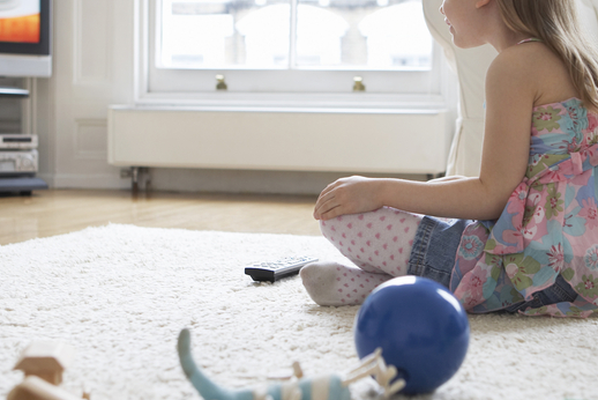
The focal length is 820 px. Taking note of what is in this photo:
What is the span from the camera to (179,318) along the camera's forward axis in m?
1.17

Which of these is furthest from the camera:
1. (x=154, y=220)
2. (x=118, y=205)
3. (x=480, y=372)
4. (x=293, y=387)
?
(x=118, y=205)

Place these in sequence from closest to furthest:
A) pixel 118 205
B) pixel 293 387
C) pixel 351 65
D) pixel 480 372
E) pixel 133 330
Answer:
pixel 293 387, pixel 480 372, pixel 133 330, pixel 118 205, pixel 351 65

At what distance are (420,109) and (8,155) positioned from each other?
168cm

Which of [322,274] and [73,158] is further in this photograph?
[73,158]

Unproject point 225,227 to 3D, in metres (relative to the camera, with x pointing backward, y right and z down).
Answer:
(-2.40, -0.21, 0.08)

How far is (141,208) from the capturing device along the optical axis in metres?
2.91

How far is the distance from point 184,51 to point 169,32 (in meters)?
0.12

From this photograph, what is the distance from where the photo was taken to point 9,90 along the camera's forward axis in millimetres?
3431

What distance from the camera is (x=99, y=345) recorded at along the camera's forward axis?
103cm

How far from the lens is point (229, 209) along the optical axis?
2.90m

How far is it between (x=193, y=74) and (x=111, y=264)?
2.27 meters

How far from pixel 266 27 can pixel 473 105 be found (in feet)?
5.94

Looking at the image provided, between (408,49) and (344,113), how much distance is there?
487 millimetres

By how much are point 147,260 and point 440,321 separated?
104 cm

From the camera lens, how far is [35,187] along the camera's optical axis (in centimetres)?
336

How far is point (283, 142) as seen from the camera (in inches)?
134

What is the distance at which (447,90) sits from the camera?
341 centimetres

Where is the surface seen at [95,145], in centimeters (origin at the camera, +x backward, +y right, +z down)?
(-382, -92, -25)

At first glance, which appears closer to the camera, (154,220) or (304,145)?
(154,220)

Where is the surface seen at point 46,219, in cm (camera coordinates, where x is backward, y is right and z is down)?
(-256, -75, 5)

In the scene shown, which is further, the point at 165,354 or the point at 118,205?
the point at 118,205

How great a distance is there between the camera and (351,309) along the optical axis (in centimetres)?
123
